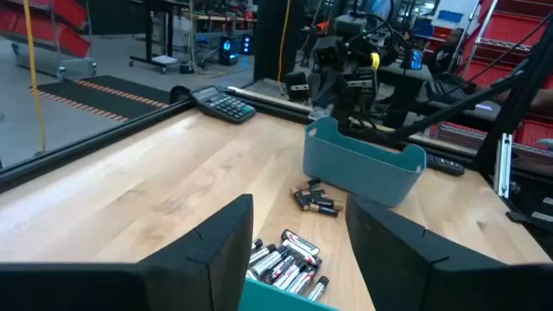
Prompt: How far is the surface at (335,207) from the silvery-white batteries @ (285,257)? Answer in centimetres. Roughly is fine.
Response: Looks like 14 centimetres.

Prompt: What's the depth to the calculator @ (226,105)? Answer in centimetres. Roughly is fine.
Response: 70 centimetres or so.

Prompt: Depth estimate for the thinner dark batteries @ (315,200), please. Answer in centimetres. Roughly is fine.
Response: Approximately 42 centimetres.

